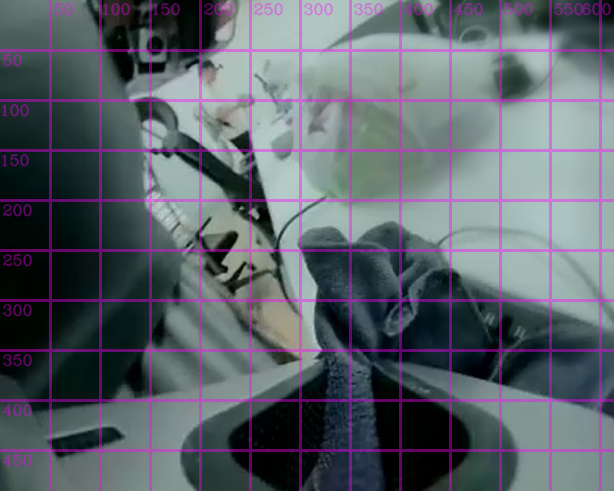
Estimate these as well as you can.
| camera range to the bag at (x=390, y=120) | 10 in |
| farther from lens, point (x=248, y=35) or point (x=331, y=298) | Point (x=248, y=35) |
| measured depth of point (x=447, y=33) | 45 in |
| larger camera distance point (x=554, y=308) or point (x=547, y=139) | Point (x=547, y=139) |
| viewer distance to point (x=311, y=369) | 4 in |
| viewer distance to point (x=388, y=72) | 9 in |
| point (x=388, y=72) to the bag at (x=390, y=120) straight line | 2 in |
